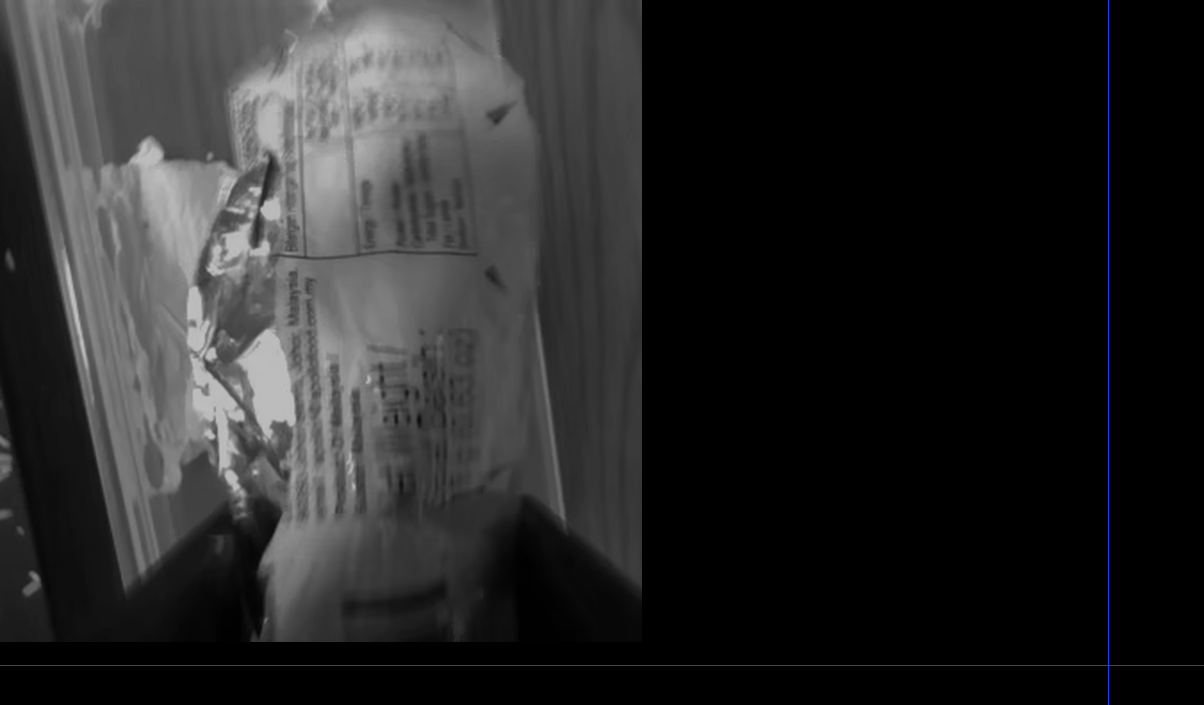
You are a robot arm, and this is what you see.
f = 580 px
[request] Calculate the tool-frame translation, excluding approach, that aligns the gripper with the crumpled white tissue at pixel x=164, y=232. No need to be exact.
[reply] left 8 centimetres, up 0 centimetres
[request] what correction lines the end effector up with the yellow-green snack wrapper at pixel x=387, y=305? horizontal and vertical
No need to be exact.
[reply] right 0 centimetres, up 4 centimetres
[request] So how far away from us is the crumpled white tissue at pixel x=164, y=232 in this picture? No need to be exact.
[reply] 23 centimetres
